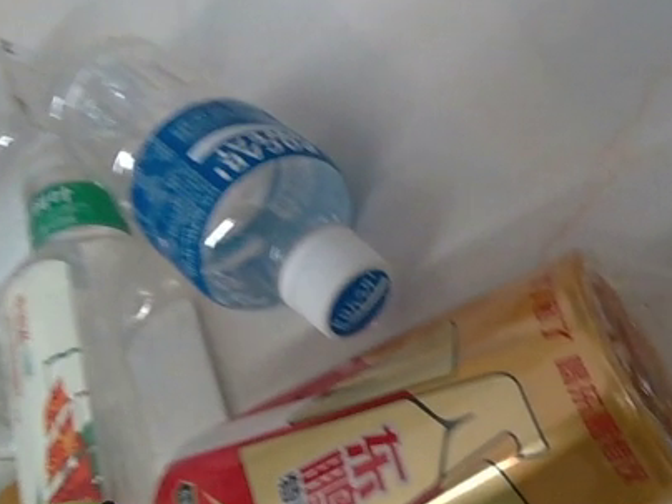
Tapping the blue-banded bottle @ (230, 195) on its right edge sends it which way, toward the centre or away from the centre of the image?
Away from the centre
If I tell you to grab whichever is farther left in the image, which do you take, the gold-and-red bottle @ (406, 486) or the blue-banded bottle @ (230, 195)?
The blue-banded bottle
